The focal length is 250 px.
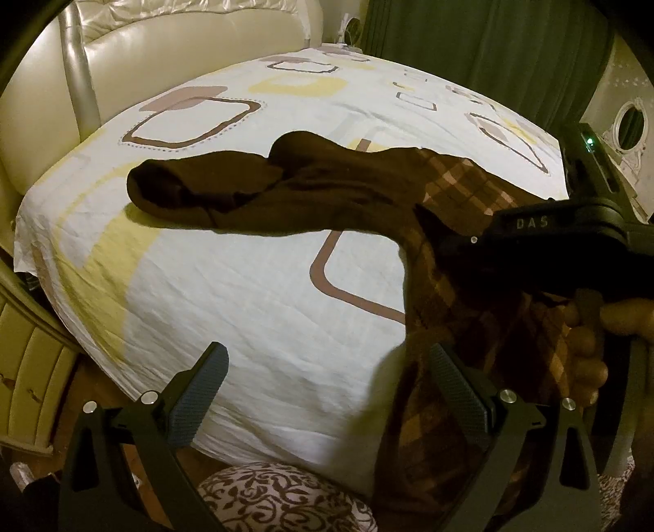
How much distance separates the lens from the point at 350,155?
0.728 feet

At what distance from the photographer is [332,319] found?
0.521 ft

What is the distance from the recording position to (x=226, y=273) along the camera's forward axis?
168 millimetres

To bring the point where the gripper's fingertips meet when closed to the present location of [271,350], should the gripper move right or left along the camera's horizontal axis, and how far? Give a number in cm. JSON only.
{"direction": "left", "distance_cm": 3.4}

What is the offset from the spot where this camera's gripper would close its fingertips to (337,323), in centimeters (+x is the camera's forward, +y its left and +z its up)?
(2.7, -0.6, 0.4)

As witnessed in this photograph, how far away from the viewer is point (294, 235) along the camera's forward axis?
195mm

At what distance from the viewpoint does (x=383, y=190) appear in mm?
214

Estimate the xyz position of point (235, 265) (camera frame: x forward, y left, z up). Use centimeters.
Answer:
(17.3, 6.7, 0.7)

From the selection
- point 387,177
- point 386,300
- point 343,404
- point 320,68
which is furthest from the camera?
point 320,68

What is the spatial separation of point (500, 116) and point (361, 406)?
1.093m

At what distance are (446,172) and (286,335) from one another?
0.891 feet

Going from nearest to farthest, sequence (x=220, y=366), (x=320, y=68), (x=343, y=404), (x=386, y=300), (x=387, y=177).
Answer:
(x=220, y=366)
(x=343, y=404)
(x=386, y=300)
(x=387, y=177)
(x=320, y=68)

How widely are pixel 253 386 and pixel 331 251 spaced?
111 millimetres

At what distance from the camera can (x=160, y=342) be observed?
15.0cm

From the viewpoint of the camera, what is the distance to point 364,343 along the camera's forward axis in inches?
5.99

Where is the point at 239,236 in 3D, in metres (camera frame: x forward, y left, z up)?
(0.187, 0.069, 0.030)

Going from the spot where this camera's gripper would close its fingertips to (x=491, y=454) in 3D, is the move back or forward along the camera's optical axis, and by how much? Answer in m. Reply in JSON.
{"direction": "back", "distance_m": 0.090}

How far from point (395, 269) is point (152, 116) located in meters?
0.532

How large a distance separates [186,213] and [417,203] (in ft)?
0.683

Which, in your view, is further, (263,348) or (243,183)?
(243,183)

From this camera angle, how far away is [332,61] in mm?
742

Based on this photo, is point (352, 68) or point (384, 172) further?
point (352, 68)

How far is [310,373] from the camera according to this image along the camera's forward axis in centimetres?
14.1

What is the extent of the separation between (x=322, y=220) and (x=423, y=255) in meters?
0.084

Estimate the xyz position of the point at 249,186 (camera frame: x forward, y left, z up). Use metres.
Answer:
(0.200, 0.068, 0.076)

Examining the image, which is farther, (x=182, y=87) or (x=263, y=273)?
(x=182, y=87)

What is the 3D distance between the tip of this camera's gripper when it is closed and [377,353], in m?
0.039
